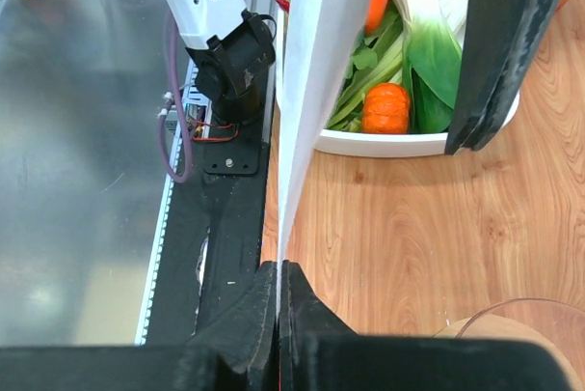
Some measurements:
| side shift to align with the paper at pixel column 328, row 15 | Right 0.6 inches |
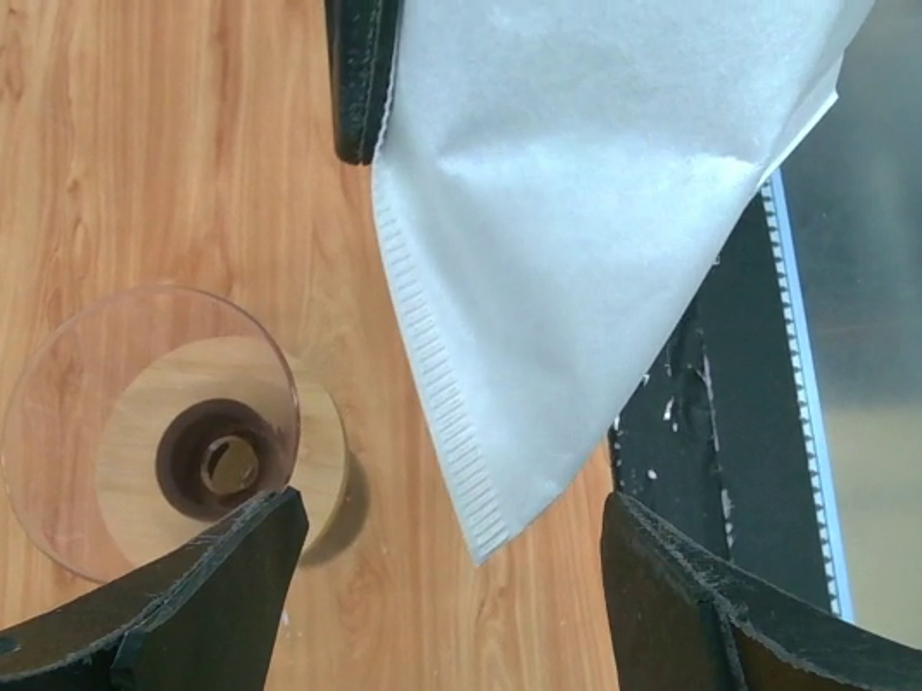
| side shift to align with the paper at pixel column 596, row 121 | Right 0.8 inches |
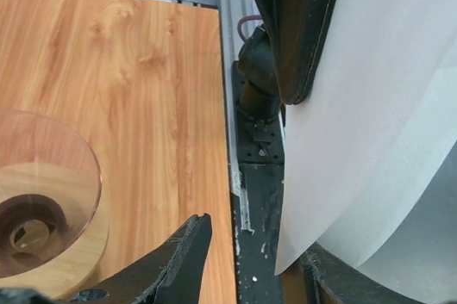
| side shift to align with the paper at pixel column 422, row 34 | Right 1.7 inches |
